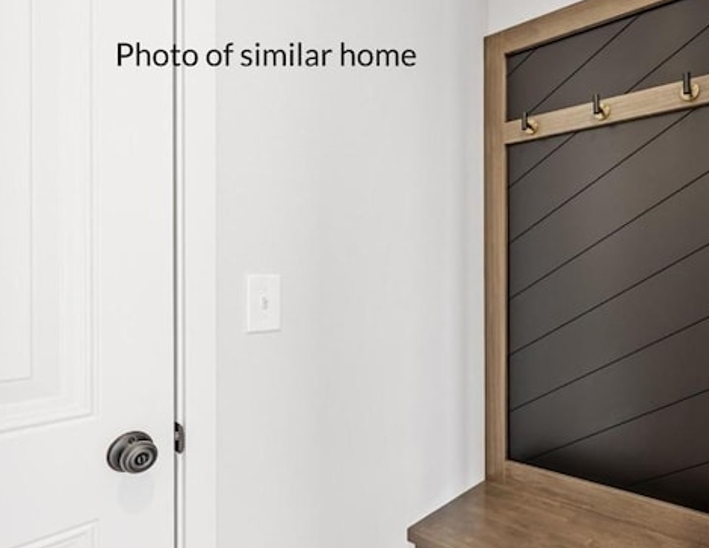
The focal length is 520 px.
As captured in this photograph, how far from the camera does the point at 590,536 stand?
4.43ft

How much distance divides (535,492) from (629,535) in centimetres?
31

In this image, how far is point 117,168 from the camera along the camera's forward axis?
88 cm

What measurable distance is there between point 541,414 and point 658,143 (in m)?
0.89

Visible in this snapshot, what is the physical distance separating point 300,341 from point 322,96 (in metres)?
0.56

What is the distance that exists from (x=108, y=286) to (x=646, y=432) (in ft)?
4.66

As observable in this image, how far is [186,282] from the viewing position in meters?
0.94

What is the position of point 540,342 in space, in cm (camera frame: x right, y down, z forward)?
(61, 23, 164)

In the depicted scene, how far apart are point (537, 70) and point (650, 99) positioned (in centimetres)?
39

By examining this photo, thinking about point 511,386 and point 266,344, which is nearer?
point 266,344

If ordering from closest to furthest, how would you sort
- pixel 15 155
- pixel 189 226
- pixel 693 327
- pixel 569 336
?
pixel 15 155, pixel 189 226, pixel 693 327, pixel 569 336

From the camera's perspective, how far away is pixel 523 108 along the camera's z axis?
1691 mm

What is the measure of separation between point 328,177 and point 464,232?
634 millimetres

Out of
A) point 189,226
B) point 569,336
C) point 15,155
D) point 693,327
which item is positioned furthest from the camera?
point 569,336

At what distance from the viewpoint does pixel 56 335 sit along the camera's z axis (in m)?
0.84

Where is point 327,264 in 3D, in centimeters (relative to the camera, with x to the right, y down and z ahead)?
(-6, -2, 121)

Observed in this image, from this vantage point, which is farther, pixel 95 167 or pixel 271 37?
pixel 271 37

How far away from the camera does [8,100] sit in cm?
79

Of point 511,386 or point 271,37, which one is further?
point 511,386

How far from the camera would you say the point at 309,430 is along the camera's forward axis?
1166 mm

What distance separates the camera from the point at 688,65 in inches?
53.2

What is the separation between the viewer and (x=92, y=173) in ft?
2.82

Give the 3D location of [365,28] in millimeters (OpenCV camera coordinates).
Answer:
(30, -619, 1322)
